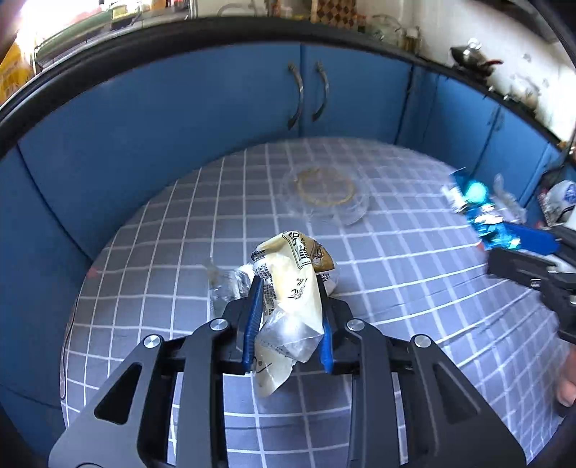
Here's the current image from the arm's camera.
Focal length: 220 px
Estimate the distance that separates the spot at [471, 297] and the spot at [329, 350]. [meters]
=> 0.162 m.
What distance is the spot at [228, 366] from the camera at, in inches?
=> 2.5 in.
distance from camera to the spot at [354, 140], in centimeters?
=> 30.3 cm.
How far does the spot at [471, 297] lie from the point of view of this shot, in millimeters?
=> 137 mm.
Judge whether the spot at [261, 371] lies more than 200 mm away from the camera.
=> No.
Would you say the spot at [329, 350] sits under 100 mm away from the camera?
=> Yes.
